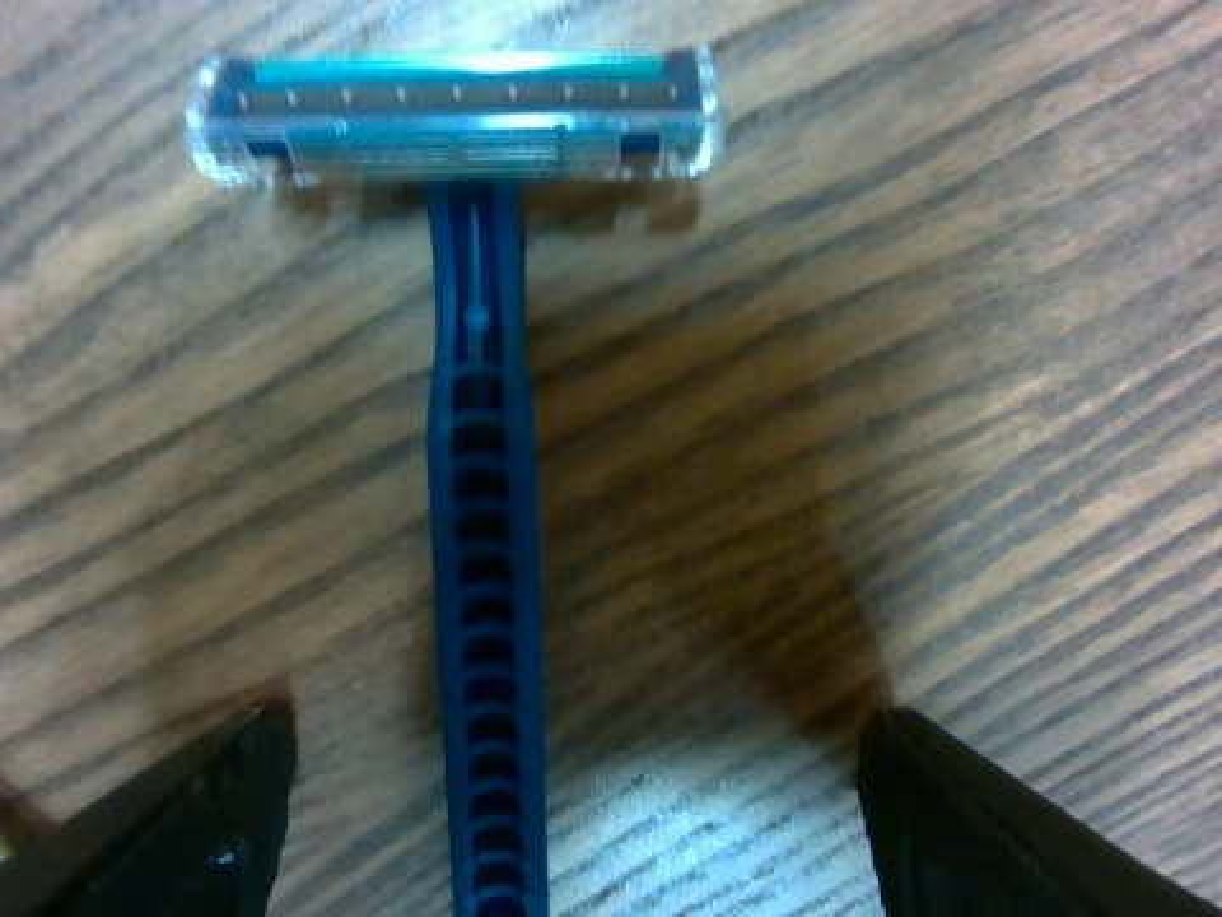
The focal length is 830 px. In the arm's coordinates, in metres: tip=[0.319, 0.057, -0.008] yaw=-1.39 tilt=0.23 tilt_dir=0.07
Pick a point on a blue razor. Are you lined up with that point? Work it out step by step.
Blue razor: at (477, 126)
Where the gripper would land: (561, 758)
Gap right in the image: about -0.007 m
Gap up in the image: about 0.065 m
Image right, in the arm's axes = (cos(yaw), sin(yaw)) = (cos(-1.39), sin(-1.39)) = (0.180, -0.984)
Image up, in the arm's axes = (-sin(yaw), cos(yaw)) = (0.984, 0.180)
Move = gap right * image right + gap up * image up = -0.007 * (0.180, -0.984) + 0.065 * (0.984, 0.180) = (0.063, 0.019) m
New position = tip + move = (0.319, 0.057) + (0.063, 0.019) = (0.382, 0.076) m
Distance to move = sqrt(0.063^2 + 0.019^2) = 0.066 m
Lined up (within 0.02 m)? 0.066 >= 0.02, so no
